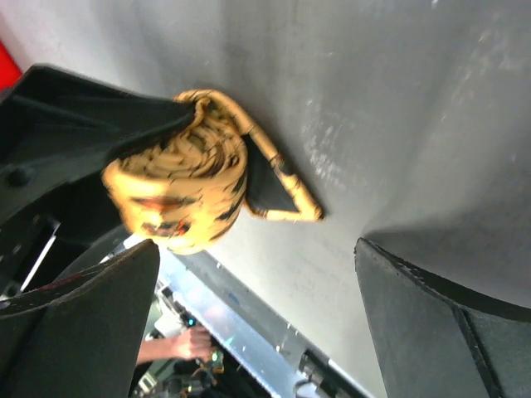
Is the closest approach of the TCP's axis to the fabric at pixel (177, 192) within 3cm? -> no
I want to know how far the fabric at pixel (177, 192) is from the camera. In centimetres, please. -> 14.0
